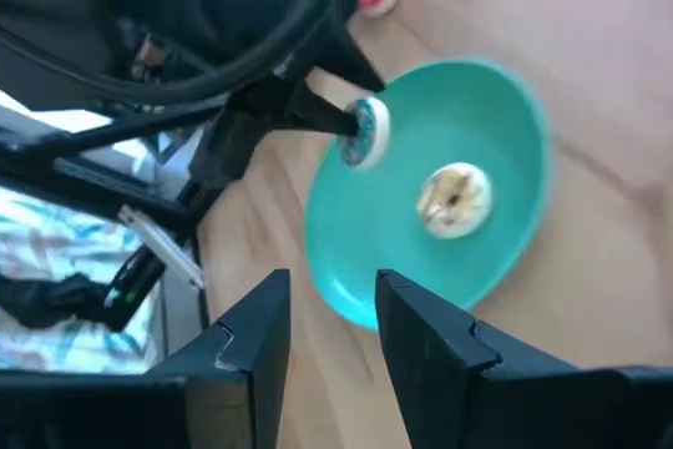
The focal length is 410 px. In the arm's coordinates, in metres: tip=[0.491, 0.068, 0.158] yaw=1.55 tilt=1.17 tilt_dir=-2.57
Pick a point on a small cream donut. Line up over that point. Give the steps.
Small cream donut: pixel (455, 200)
Spot straight below the gripper: (586, 361)
Offset right in the image ≈ -0.034 m
Offset up in the image ≈ 0.098 m
Image right, in the arm's axes = (cos(yaw), sin(yaw)) = (cos(1.55), sin(1.55)) = (0.021, 1.000)
Image up, in the arm's axes = (-sin(yaw), cos(yaw)) = (-1.000, 0.021)
Move = offset right × image right + offset up × image up = -0.034 × (0.021, 1.000) + 0.098 × (-1.000, 0.021) = (-0.099, -0.032) m
Target = tip + move = (0.491, 0.068) + (-0.099, -0.032) = (0.392, 0.036) m
Distance to move = √((-0.099)² + (-0.032)²) = 0.104 m
Lined up already (within 0.02 m)? 0.104 ≥ 0.02, so no
